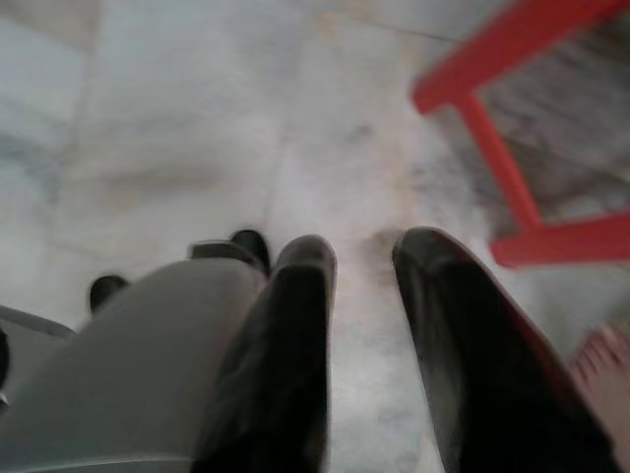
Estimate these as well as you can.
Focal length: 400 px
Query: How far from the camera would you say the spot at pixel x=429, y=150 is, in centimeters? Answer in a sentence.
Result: Relative to the camera, the spot at pixel x=429, y=150 sits at a depth of 64.0 cm.
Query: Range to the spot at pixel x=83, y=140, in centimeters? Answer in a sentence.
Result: The estimated depth of the spot at pixel x=83, y=140 from the camera is 61.6 cm.
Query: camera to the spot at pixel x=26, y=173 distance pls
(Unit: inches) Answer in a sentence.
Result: From the viewpoint of this photo, the spot at pixel x=26, y=173 is 24.2 in away.
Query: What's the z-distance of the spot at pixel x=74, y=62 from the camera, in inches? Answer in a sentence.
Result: The z-distance from the camera to the spot at pixel x=74, y=62 is 24.1 in.
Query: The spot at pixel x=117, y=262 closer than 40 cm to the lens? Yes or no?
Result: No.
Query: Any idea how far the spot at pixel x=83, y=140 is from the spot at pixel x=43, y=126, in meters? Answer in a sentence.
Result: In the real scene, the spot at pixel x=83, y=140 and the spot at pixel x=43, y=126 are separated by 0.063 m, point to point.
